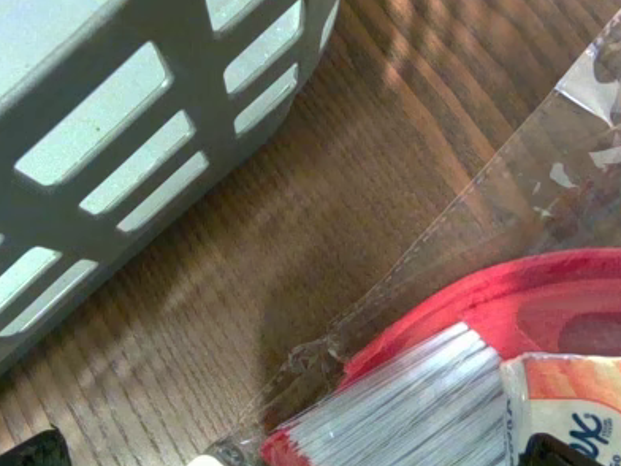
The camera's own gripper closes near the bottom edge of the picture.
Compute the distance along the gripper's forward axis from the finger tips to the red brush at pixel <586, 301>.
approximately 6.6 centimetres
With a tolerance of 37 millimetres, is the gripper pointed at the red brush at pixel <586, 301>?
no
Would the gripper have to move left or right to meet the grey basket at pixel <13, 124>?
left
